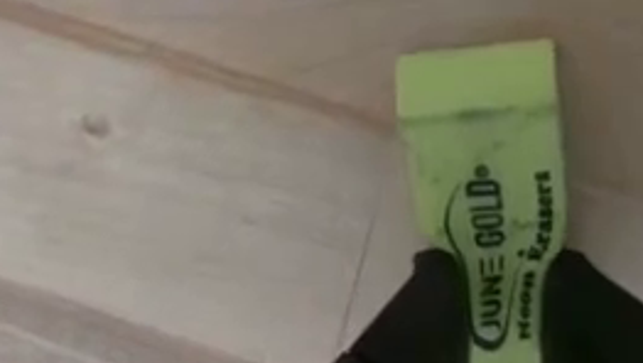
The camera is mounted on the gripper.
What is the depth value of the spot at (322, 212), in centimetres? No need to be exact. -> about 10 cm
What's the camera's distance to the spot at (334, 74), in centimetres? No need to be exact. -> about 9 cm
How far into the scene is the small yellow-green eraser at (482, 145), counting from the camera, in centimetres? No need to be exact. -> about 9 cm
